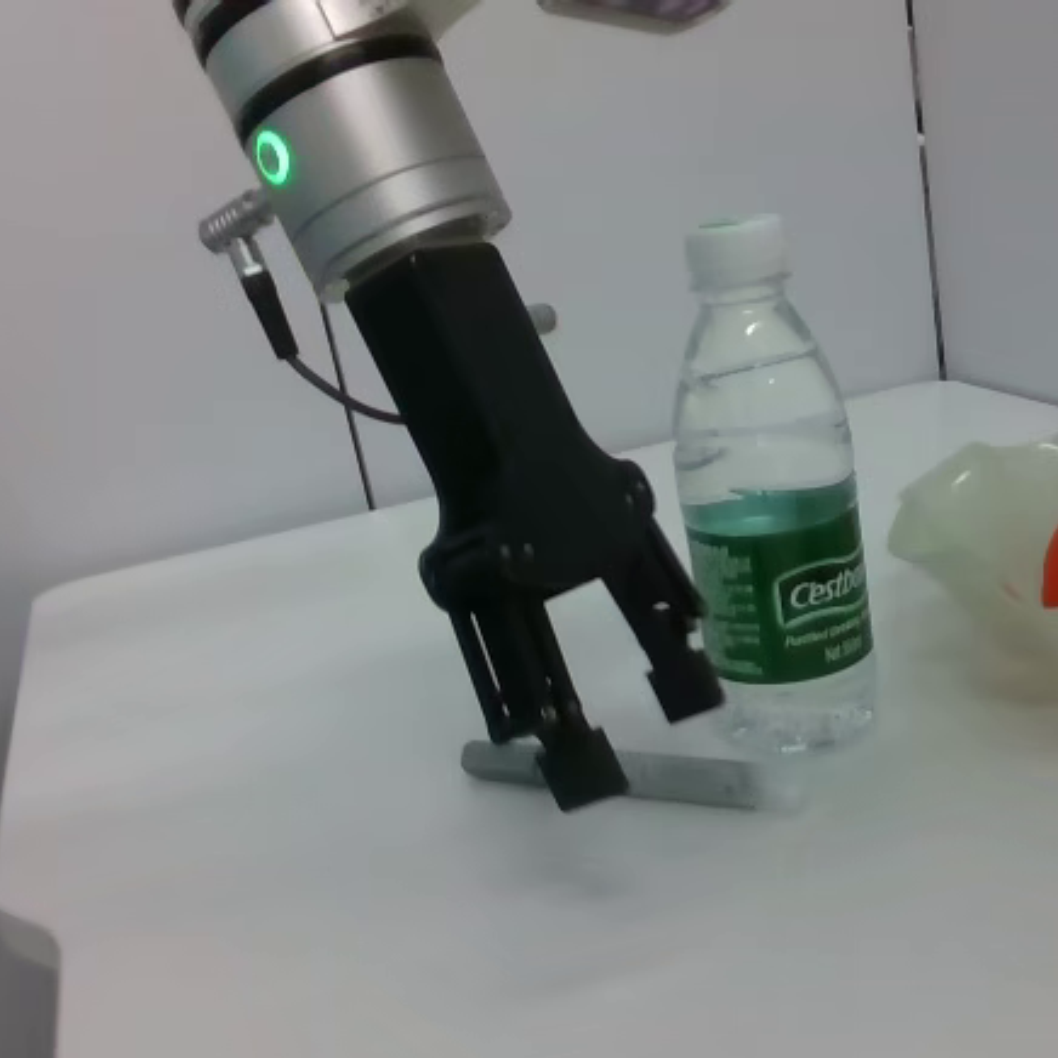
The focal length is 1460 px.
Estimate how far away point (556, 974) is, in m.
0.399
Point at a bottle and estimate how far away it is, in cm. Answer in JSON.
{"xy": [763, 454], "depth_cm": 47.0}
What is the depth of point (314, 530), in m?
0.873
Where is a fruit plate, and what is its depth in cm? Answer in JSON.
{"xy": [979, 520], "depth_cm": 59.3}
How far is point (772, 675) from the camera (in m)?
0.490
